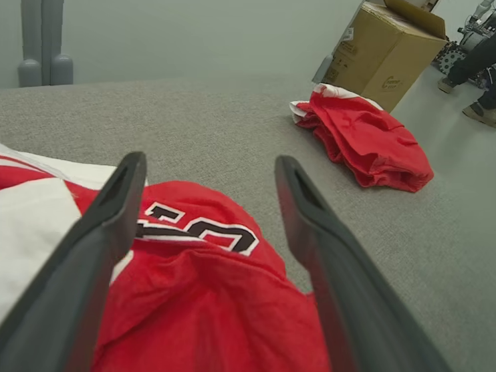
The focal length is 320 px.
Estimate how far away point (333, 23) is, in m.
0.964
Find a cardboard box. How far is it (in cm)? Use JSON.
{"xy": [379, 63], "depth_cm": 99.9}
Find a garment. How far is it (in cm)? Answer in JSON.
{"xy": [370, 143], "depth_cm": 33.9}
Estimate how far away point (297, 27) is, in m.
0.888
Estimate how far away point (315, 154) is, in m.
0.362
